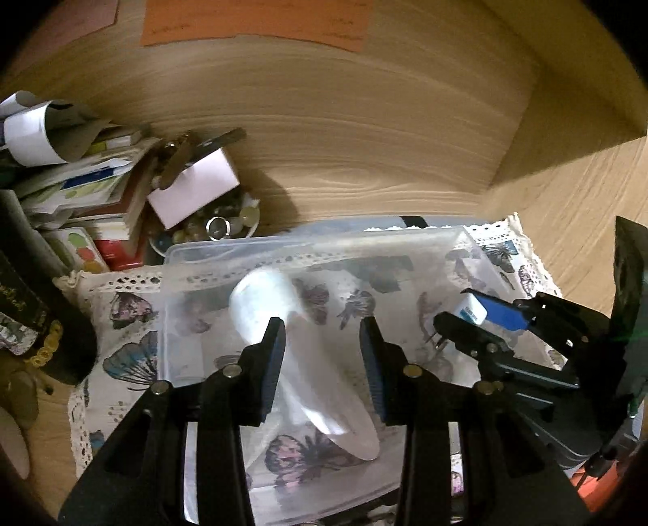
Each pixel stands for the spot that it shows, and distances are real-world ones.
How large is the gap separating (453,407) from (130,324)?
21.9 centimetres

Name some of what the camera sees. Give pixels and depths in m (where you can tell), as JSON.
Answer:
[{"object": "adaptor", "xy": [470, 310], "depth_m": 0.151}, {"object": "clear plastic bin", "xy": [365, 243]}]

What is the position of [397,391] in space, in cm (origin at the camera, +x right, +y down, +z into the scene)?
(2.4, 4.2, 7.1)

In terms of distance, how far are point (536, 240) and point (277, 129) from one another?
1.367ft

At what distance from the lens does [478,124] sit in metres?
0.272

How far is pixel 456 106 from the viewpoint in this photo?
0.245 m

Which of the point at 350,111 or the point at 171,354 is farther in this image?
the point at 350,111

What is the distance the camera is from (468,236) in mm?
213

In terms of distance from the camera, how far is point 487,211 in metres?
0.393

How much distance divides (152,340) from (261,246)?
117mm

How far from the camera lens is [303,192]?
0.955 feet

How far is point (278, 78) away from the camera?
0.593 ft

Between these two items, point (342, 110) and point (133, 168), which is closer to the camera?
point (133, 168)

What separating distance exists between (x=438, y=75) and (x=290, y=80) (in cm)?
17.2

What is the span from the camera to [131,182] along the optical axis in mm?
130

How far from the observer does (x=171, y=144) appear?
17.9cm

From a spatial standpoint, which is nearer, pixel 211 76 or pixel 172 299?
pixel 172 299

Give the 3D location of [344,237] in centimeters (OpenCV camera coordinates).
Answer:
(2.1, -2.5, 26.2)
